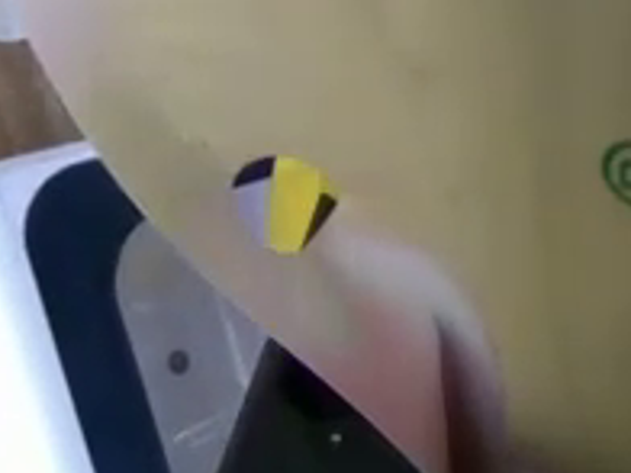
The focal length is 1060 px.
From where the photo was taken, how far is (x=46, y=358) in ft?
0.492

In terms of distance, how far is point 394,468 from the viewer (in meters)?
0.081

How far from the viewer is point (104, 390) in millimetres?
153

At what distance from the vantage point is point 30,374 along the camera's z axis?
150mm
